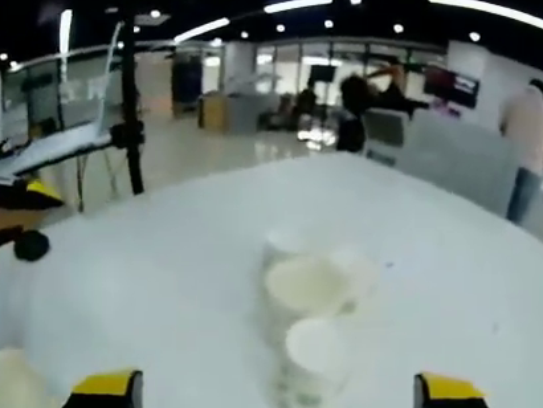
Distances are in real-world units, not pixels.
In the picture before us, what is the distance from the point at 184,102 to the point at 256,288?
605.6 cm

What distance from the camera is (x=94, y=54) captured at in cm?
448.5

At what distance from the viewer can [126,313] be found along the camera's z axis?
287 mm

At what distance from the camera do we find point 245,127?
5.20 m

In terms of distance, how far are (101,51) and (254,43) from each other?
3.30 metres

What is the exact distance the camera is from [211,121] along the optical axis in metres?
5.20

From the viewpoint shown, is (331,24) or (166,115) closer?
(331,24)

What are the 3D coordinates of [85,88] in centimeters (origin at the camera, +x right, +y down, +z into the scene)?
(-383.4, -262.8, 462.4)

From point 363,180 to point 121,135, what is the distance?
677 mm

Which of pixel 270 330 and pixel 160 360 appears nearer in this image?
pixel 160 360

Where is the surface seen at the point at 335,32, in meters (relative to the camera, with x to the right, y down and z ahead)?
(1.248, -3.550, 4.864)

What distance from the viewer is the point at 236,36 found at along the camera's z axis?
5.37 meters

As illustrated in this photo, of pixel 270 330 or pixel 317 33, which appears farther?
pixel 317 33

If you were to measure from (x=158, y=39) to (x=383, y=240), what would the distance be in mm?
6563

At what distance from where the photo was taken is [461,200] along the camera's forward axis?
78.0 cm

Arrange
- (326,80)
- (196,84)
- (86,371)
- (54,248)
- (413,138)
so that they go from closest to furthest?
1. (86,371)
2. (54,248)
3. (413,138)
4. (326,80)
5. (196,84)

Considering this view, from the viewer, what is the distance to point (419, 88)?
4435 millimetres

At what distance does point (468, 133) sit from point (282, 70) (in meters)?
5.29

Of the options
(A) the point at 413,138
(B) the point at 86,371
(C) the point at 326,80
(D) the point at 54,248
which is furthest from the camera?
(C) the point at 326,80

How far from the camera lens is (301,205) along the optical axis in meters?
0.59

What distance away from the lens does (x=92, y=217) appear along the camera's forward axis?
50.2 centimetres

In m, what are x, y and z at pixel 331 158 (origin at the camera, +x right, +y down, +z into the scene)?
(0.219, -0.172, 1.015)

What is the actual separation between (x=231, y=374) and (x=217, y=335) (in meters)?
0.05
